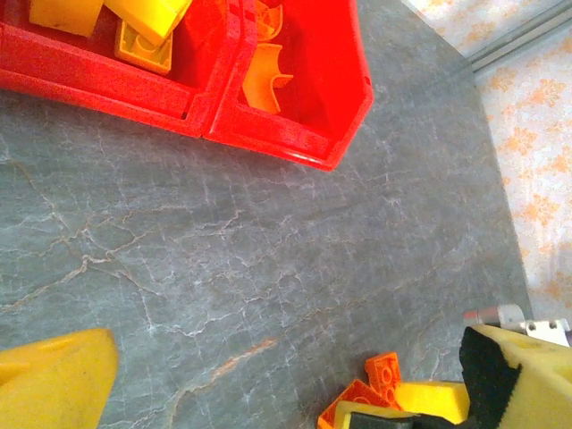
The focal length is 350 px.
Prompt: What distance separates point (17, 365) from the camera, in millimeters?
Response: 73

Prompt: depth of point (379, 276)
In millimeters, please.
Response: 347

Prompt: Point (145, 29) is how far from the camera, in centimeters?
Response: 21.3

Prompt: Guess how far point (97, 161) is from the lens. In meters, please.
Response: 0.210

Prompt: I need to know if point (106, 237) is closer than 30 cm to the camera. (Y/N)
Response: Y

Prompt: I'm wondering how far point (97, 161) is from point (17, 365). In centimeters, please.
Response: 16.1

